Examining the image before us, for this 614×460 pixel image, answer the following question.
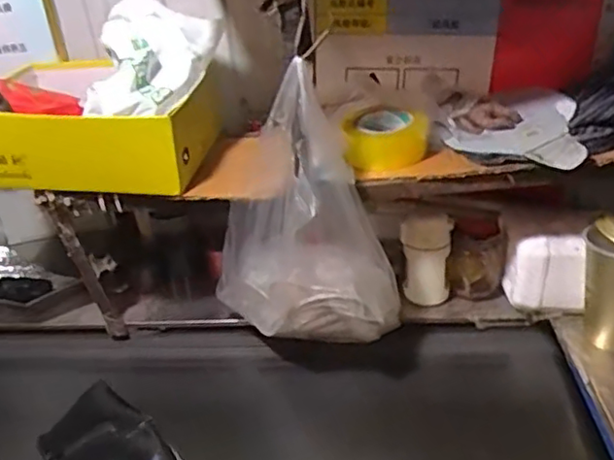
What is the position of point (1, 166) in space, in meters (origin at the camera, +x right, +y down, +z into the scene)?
(-0.432, -0.090, 0.892)

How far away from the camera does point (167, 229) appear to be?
1.172 m

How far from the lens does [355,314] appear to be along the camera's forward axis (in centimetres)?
86.7

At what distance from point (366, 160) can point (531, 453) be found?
448 millimetres

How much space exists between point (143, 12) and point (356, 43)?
34.6cm

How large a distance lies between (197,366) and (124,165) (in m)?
0.344

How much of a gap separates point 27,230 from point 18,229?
17 mm

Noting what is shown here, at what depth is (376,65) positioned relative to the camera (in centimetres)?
106.7

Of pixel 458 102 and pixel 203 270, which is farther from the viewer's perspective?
pixel 203 270

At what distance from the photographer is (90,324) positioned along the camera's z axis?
109.2 cm

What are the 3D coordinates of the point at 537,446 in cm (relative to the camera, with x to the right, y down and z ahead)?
(27.6, 26.0, 77.9)

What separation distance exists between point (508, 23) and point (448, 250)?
0.382 m

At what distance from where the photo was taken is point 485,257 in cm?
106.5

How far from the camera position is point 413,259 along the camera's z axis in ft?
3.552

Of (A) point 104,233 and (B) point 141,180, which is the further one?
(A) point 104,233

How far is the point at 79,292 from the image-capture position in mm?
1129

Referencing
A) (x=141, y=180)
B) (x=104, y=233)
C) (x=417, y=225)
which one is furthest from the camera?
(x=104, y=233)

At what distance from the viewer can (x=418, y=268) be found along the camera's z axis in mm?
1078

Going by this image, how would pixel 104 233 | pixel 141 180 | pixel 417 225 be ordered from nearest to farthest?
pixel 141 180 → pixel 417 225 → pixel 104 233

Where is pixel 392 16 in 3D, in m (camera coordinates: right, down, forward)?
(0.145, -0.361, 1.092)

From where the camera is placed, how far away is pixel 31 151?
34.33 inches

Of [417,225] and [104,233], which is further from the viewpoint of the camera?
[104,233]

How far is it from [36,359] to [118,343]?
5.48 inches
